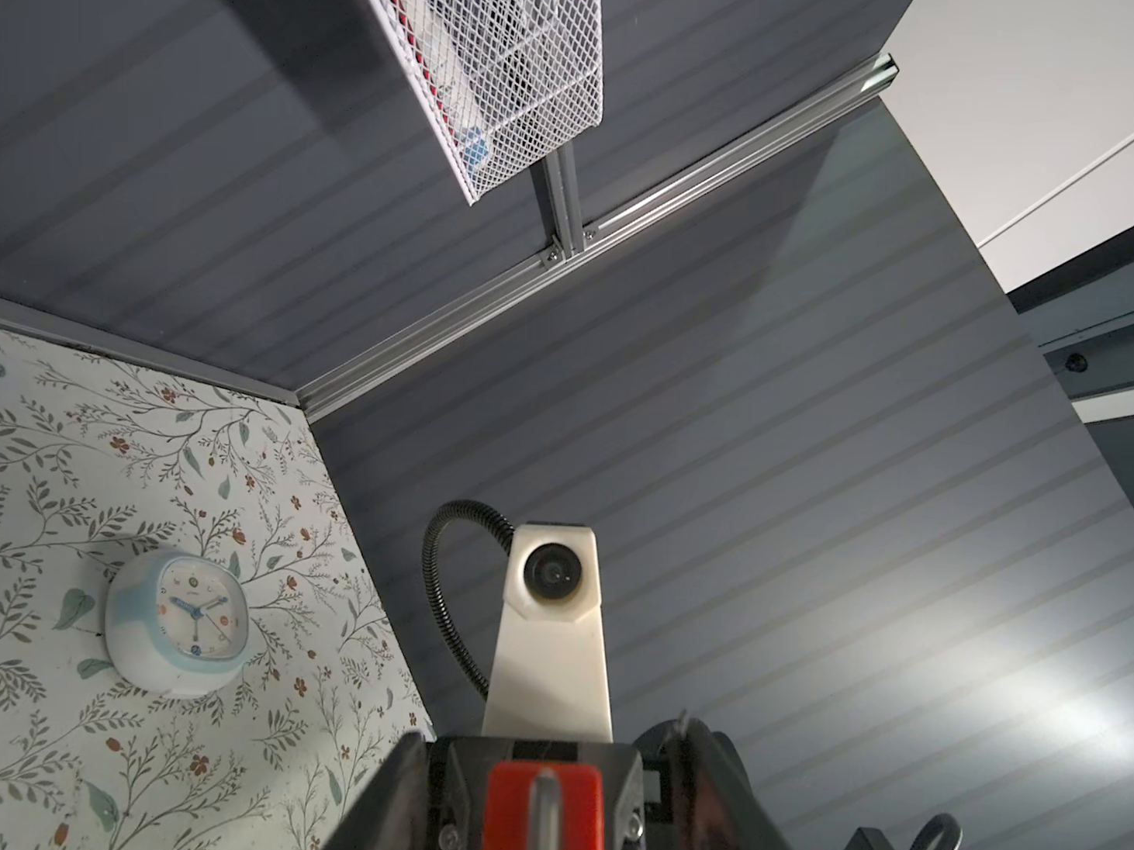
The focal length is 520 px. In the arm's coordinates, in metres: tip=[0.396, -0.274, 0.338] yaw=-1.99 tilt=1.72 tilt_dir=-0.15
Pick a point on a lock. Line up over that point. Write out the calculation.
Lock: pixel (506, 839)
Spot straight below the gripper: below the picture
Offset right in the picture ≈ 0.004 m
Offset up in the picture ≈ -0.007 m, after correcting for the viewing angle (in raw pixels, the point is above the landing spot)
Picture right, in the arm's axes = (cos(yaw), sin(yaw)) = (cos(-1.99), sin(-1.99)) = (-0.407, -0.913)
Picture up, in the arm's axes = (-sin(yaw), cos(yaw)) = (0.913, -0.407)
Move = offset right × picture right + offset up × picture up = 0.004 × (-0.407, -0.913) + (-0.007) × (0.913, -0.407) = (-0.008, -0.001) m
New position = tip + move = (0.396, -0.274) + (-0.008, -0.001) = (0.388, -0.275) m
Distance to move = √((-0.008)² + (-0.001)²) = 0.008 m
Lined up already (within 0.02 m)? 0.008 < 0.02, so yes
